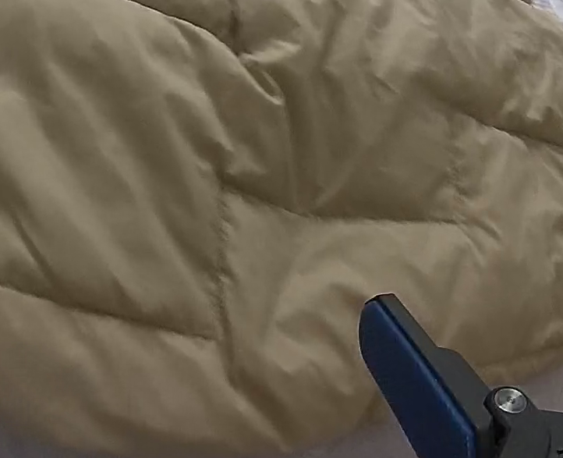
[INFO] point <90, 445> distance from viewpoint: 5.8 inches.
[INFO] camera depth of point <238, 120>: 6.8 inches.
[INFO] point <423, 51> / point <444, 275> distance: 4.1 inches.
